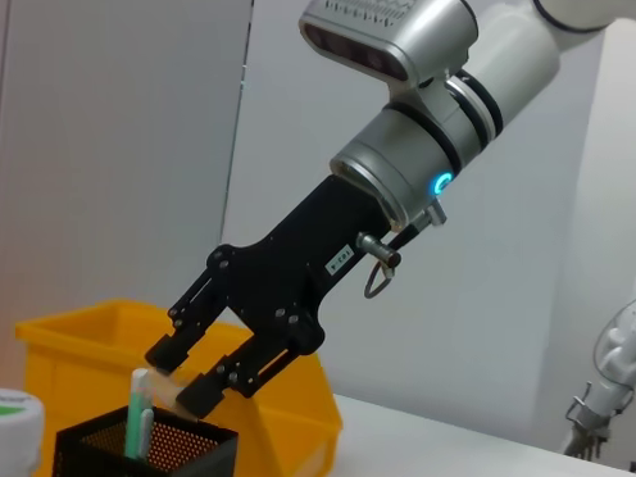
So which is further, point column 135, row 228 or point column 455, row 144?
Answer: Point column 135, row 228
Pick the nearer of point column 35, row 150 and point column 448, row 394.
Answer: Point column 35, row 150
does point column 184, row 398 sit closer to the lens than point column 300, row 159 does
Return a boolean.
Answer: True
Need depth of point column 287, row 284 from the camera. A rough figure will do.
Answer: 431 millimeters
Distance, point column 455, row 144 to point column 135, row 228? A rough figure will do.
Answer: 434 millimeters
